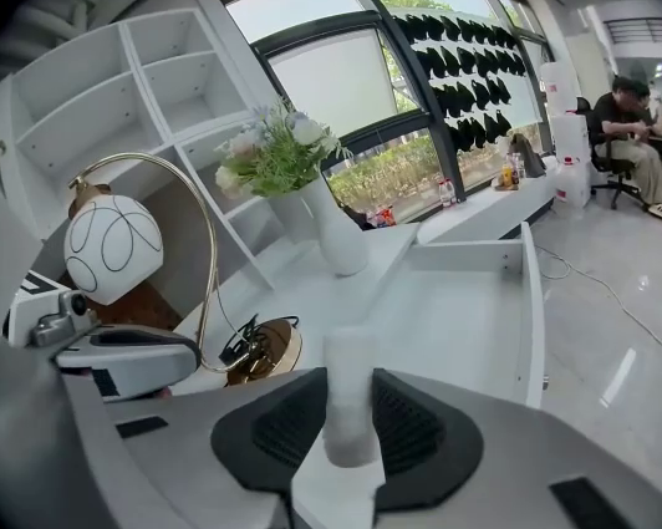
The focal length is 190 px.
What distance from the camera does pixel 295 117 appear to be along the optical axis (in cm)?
23.9

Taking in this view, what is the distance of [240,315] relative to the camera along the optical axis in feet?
1.81

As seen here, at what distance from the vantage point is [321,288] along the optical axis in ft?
1.41

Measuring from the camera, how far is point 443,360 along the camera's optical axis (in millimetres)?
271

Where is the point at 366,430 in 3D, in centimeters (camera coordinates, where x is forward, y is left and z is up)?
(9.2, -2.0, -10.3)

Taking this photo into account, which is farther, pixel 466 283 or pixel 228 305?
pixel 228 305

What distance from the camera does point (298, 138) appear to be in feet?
0.79

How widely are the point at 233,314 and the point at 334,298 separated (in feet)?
1.35

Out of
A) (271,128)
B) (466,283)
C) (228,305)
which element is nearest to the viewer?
(271,128)

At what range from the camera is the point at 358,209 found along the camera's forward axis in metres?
1.32

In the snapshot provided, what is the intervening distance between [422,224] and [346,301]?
116.7 cm

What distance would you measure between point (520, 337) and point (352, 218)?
3.228 feet

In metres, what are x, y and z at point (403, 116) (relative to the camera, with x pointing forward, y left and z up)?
(1.017, -0.452, 0.982)

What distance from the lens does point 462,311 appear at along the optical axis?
1.068ft

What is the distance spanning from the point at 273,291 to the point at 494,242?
23.59 inches

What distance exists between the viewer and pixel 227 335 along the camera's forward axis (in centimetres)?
48.3

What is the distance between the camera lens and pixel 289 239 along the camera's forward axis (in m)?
0.86

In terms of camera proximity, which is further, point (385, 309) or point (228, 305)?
point (228, 305)

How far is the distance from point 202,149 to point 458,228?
134.2cm

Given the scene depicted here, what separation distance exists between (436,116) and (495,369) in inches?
58.82

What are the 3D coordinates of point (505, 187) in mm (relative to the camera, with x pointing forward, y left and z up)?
(1083, -1351, 641)

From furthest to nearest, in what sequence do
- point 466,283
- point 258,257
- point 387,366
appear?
point 258,257 > point 466,283 > point 387,366

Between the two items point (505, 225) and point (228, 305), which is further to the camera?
point (505, 225)
